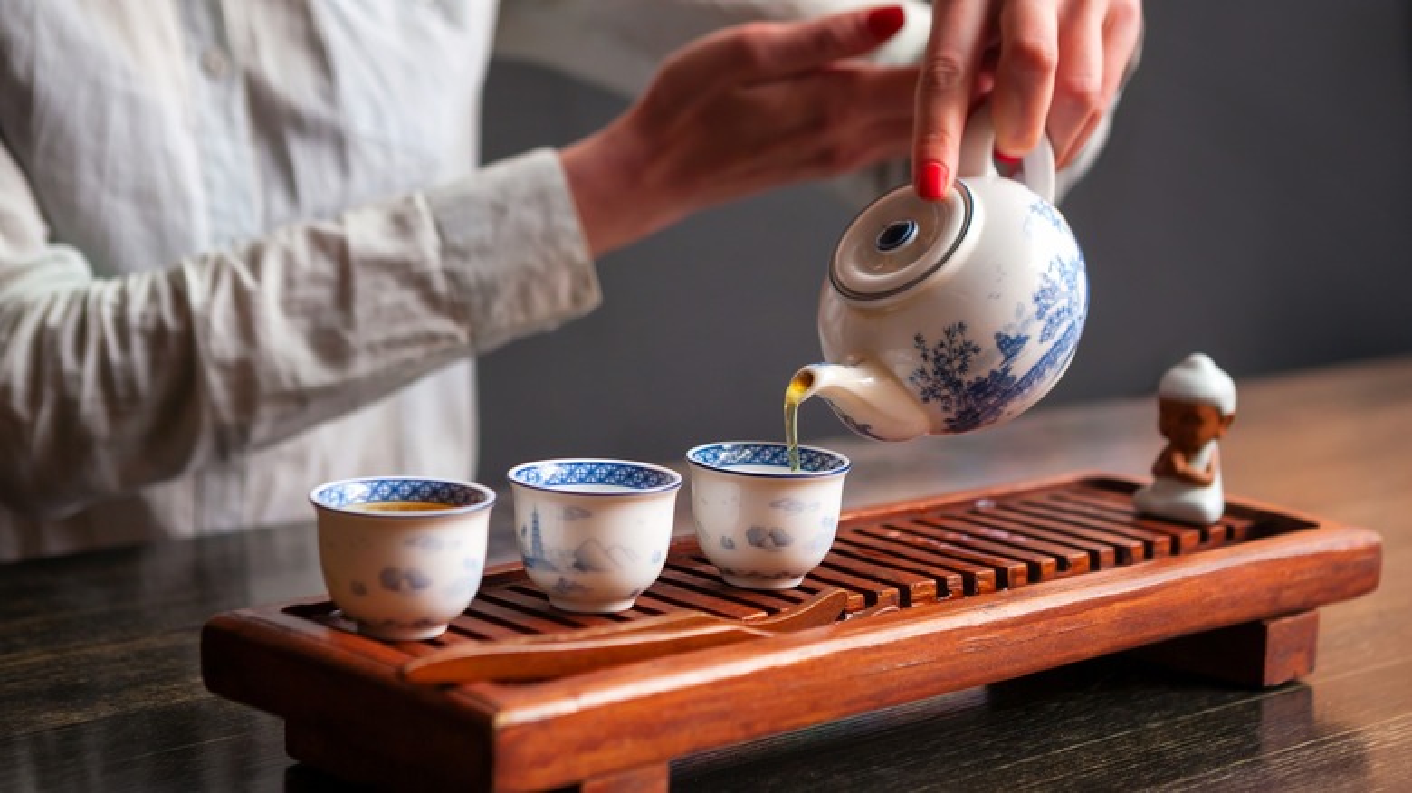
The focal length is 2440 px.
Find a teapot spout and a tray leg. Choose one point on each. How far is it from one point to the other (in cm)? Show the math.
Teapot spout: pixel (864, 399), depth ≈ 88.1 cm
Tray leg: pixel (1246, 650), depth ≈ 91.8 cm
Difference across the image ≈ 17.4 cm
Depth difference = 91.8 − 88.1 = 3.7 cm
Total distance = √(difference across the image² + depth difference²) = √(17.4² + 3.7²) = 17.8 cm
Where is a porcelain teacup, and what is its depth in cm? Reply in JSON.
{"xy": [402, 551], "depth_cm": 78.1}
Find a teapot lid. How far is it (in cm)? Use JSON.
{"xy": [900, 243], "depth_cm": 88.7}
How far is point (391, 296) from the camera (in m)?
1.16
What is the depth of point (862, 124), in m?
1.16
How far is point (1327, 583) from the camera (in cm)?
94.5
